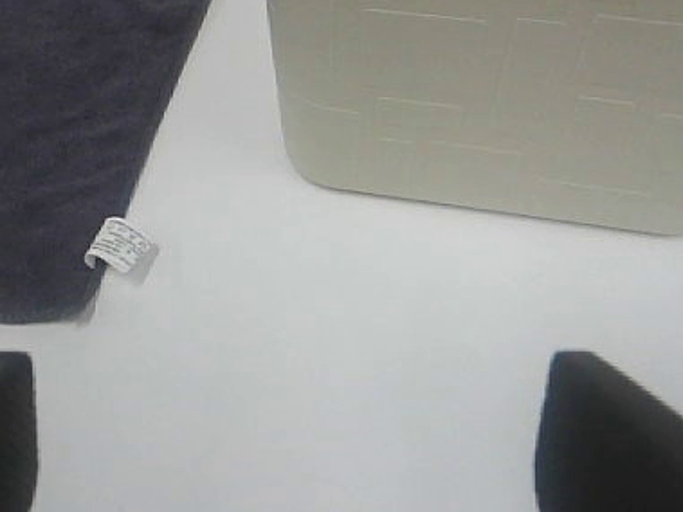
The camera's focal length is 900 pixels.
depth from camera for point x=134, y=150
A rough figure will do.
445 millimeters

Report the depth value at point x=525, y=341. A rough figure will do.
391 millimeters

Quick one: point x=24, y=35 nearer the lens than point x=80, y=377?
no

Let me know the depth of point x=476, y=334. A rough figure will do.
392 millimeters

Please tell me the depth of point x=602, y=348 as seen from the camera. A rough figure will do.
391 millimeters

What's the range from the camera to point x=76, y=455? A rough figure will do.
354 millimeters

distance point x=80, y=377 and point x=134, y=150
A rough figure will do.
126 millimeters

